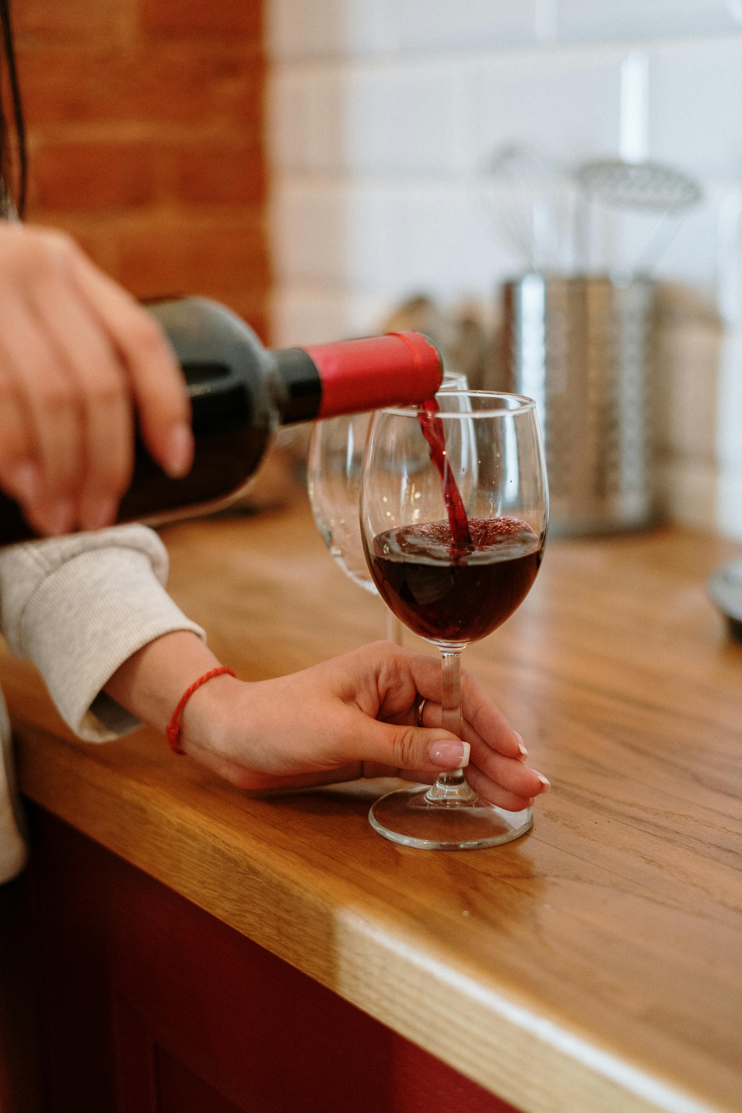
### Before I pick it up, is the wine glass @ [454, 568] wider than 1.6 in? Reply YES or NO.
YES

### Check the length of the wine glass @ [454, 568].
7.2 in

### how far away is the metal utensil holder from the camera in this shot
47.2 in

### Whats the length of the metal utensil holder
6.7 in

